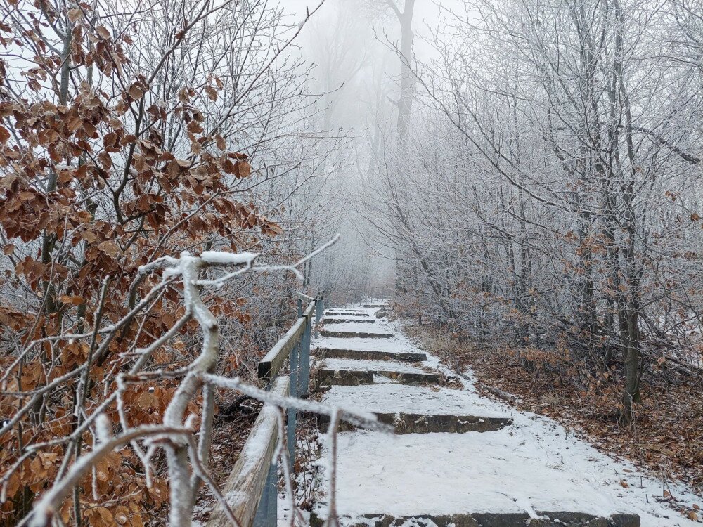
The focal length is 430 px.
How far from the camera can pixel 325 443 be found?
410cm

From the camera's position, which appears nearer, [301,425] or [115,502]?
[115,502]

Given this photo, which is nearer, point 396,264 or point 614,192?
point 614,192

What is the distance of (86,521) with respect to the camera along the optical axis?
96.8 inches

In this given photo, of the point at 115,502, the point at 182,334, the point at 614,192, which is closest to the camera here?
the point at 115,502

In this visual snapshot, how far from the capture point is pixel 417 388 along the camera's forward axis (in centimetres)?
581

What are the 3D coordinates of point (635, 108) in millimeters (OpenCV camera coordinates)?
(3389, -1848, 5172)

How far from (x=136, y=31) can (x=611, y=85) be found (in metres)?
4.99

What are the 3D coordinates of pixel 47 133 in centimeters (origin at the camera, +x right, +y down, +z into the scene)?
(-153, -66, 218)

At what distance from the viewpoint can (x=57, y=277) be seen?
256 centimetres

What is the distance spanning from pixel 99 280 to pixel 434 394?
4277mm

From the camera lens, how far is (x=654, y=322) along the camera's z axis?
194 inches

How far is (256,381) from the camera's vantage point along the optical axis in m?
2.84

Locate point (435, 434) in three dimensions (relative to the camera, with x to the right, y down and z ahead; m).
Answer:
(0.86, 1.76, 4.46)

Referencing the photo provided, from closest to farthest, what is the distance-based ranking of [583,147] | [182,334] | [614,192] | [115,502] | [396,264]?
[115,502], [182,334], [614,192], [583,147], [396,264]

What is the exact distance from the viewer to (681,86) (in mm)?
4754

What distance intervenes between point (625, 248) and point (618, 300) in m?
0.63

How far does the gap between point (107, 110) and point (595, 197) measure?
497 centimetres

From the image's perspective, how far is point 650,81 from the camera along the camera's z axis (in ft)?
16.6

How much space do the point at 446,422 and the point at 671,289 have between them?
2.56 meters

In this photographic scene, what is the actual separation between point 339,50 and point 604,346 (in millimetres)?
21013

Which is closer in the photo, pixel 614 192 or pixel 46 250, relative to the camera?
pixel 46 250

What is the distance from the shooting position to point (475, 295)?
7668 millimetres
